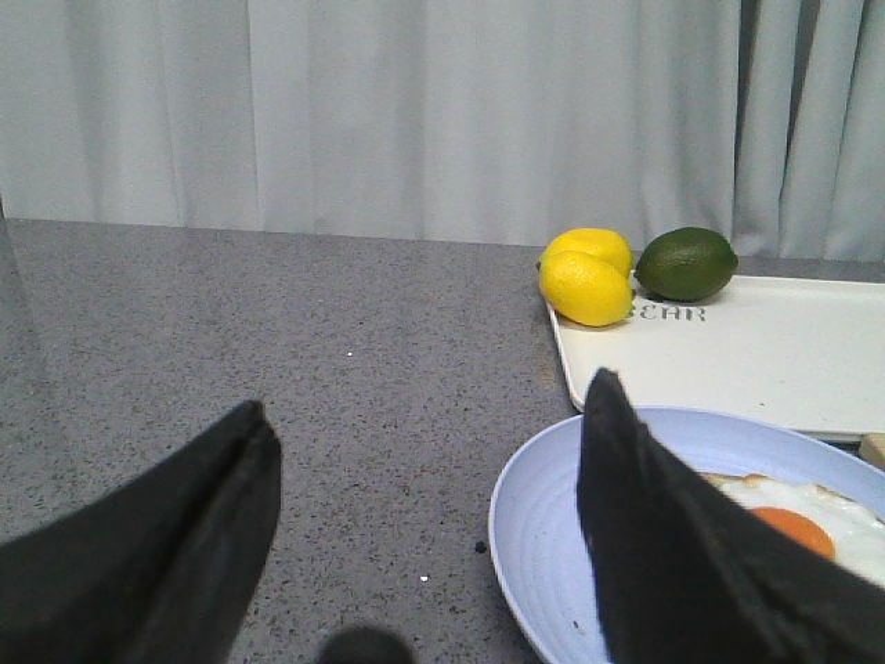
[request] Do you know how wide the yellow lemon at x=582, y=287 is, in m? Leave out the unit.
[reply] 0.054
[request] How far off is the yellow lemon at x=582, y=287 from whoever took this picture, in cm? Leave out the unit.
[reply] 54.4
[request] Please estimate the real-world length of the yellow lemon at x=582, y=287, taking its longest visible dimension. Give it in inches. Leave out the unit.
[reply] 3.2
